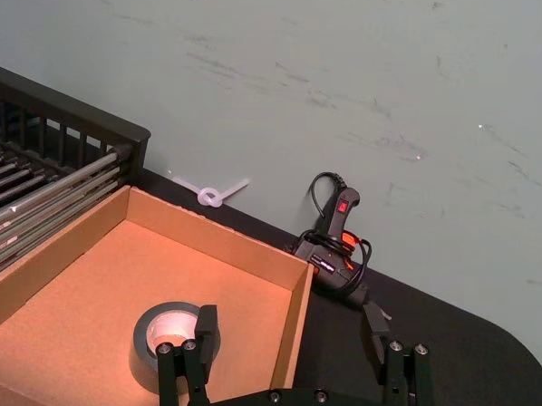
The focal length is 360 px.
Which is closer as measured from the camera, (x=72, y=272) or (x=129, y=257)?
(x=72, y=272)

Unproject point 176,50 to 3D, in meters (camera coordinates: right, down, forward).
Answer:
(-0.103, -0.166, 0.390)

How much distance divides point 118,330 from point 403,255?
0.313 metres

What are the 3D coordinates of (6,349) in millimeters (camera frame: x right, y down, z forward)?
(-170, 94, 229)

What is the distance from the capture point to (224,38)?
1.215 ft

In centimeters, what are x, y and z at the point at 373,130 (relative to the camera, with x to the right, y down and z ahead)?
(10.6, -7.5, 36.7)

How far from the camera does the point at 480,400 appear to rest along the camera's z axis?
319 mm

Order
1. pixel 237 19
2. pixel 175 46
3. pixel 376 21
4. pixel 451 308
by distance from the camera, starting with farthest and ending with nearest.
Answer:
pixel 451 308 > pixel 175 46 > pixel 237 19 > pixel 376 21

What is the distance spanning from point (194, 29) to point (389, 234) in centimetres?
31.0

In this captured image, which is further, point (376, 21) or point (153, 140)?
point (153, 140)

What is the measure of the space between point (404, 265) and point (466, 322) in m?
0.096

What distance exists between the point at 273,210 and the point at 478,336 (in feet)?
0.907

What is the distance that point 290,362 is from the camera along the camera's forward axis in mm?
242

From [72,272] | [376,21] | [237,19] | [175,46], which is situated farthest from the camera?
[175,46]

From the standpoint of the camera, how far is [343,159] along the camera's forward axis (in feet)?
1.274

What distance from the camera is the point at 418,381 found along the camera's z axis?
14.0cm

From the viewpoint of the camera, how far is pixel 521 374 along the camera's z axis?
365 mm

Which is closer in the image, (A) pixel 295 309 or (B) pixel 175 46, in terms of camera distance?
(A) pixel 295 309

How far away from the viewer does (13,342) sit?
233mm

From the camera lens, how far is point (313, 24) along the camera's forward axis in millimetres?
342

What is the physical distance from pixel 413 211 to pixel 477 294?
0.134 m

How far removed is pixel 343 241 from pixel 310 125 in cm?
12.8

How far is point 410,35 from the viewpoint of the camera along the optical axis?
12.76 inches
